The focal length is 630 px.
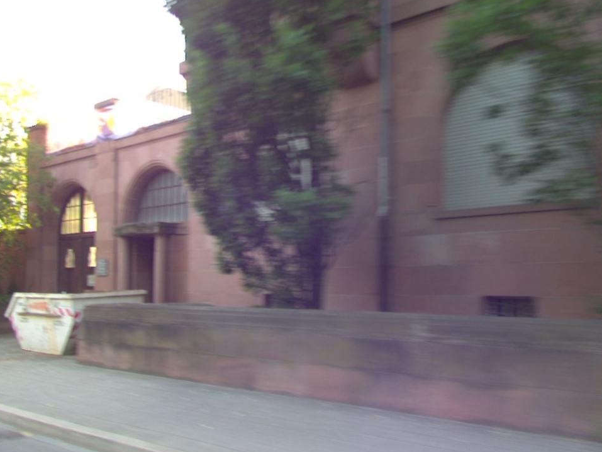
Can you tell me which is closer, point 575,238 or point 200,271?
point 575,238

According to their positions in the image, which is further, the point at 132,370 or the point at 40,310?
the point at 40,310

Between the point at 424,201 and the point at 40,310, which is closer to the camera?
the point at 424,201

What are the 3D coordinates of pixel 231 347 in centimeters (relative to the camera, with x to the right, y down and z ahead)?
(-100, 168, 876)

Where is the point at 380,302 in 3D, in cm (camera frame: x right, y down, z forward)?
(135, 126, 1066)

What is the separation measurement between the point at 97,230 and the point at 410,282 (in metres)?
9.47

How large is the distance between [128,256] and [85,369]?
15.5 feet

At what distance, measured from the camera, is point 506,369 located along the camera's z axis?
6.32 m

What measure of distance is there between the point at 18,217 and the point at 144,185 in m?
3.67

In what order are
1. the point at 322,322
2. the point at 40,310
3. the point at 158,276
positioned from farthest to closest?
the point at 158,276 → the point at 40,310 → the point at 322,322

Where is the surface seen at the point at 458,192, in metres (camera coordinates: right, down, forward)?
(2.51, -0.50, 10.27)

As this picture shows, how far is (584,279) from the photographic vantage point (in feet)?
28.7

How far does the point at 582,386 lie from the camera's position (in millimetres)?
5887

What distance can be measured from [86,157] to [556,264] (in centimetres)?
1272

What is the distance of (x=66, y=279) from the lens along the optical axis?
18.3 metres

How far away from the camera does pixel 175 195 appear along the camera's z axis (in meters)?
18.1

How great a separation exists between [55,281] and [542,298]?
1442cm

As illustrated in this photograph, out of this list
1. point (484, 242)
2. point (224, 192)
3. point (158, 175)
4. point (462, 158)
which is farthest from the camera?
point (158, 175)

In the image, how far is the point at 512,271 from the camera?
932 cm

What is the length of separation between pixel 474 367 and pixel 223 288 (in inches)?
290

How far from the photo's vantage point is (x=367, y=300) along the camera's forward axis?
10.8m

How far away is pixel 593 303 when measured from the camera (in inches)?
340

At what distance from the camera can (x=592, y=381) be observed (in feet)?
19.3
